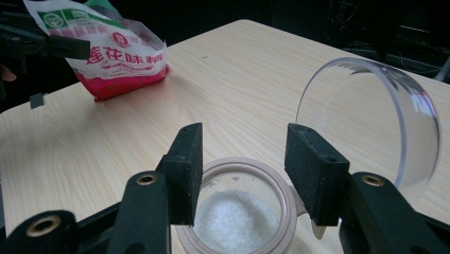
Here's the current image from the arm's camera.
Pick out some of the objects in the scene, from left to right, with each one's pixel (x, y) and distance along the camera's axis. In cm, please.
red and white bag: [125, 55], 34.0 cm
clear plastic jar: [244, 205], 17.8 cm

